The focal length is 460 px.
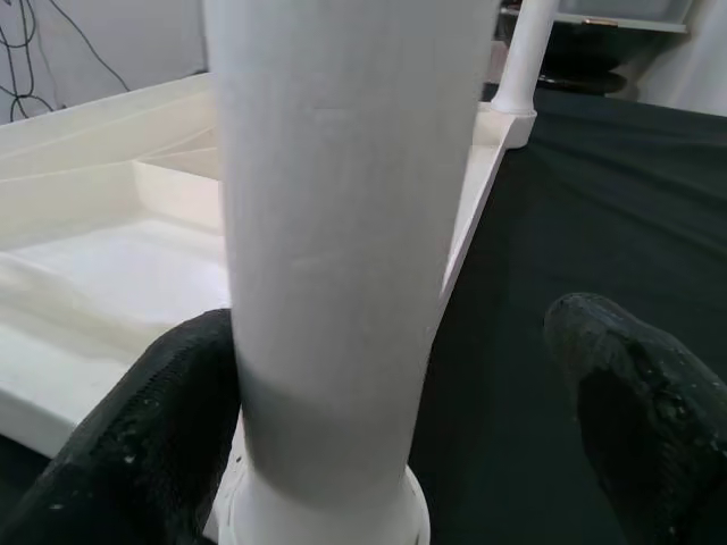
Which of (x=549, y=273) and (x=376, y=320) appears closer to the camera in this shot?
(x=376, y=320)

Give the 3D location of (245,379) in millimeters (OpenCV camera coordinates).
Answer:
(-20, 19, 79)

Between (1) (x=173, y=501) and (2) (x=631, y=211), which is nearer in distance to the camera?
(1) (x=173, y=501)

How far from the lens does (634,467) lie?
69mm

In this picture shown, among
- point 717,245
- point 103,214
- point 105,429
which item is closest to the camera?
point 105,429

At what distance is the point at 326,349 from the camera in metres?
0.068

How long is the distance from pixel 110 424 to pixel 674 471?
0.075 meters

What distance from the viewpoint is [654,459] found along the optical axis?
64 millimetres

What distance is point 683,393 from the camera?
0.207 ft

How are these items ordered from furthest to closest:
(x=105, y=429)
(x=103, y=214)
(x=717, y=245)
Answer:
1. (x=717, y=245)
2. (x=103, y=214)
3. (x=105, y=429)

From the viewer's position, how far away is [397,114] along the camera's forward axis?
55 millimetres

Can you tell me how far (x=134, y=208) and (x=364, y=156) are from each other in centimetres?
27.1

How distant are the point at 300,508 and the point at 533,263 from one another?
0.265 meters

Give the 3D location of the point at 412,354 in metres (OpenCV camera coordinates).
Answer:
(0.008, 0.014, 0.075)

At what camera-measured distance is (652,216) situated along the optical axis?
41.2 centimetres

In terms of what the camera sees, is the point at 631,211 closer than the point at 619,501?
No

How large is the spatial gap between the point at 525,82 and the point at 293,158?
20.96 inches

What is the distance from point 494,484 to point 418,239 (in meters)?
0.123

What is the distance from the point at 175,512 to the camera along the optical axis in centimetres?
6.6

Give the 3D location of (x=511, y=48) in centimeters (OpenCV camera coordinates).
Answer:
(16.6, -24.6, 51.5)

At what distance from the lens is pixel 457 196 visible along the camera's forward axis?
2.53 inches

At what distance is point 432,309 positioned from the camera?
0.074 meters

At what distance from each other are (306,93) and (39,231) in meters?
0.264
